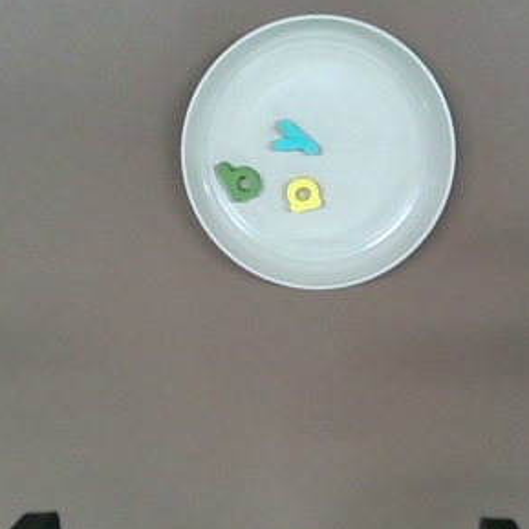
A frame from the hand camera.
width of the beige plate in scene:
0.198m.
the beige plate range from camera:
0.544m.
